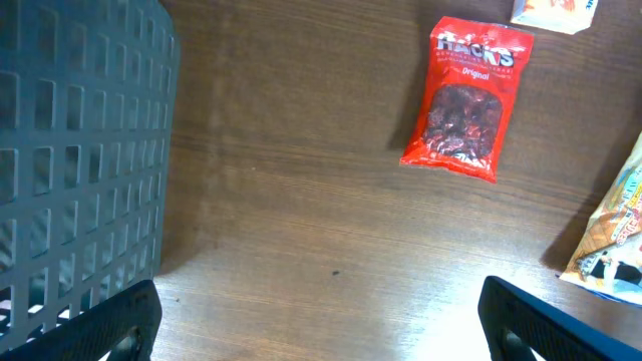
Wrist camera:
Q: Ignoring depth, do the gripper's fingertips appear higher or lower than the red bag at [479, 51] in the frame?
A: In the frame, the gripper's fingertips appear lower than the red bag at [479, 51].
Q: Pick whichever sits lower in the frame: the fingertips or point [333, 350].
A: Point [333, 350] is lower in the frame.
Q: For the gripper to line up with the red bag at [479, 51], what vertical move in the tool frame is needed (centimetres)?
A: Move 4.4 centimeters up.
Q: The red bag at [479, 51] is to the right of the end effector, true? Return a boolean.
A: true
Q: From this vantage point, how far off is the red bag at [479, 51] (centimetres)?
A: I'd say 34.6 centimeters.
